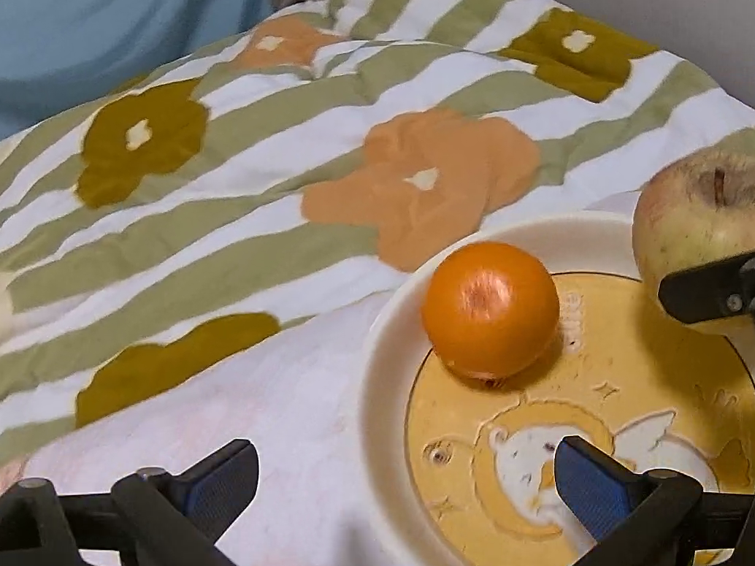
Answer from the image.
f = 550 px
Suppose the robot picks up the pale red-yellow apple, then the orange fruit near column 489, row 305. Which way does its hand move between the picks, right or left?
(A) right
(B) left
(B)
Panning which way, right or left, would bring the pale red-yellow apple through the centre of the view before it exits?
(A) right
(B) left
(A)
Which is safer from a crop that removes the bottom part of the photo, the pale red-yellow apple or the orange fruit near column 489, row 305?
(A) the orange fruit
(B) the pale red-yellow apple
(B)
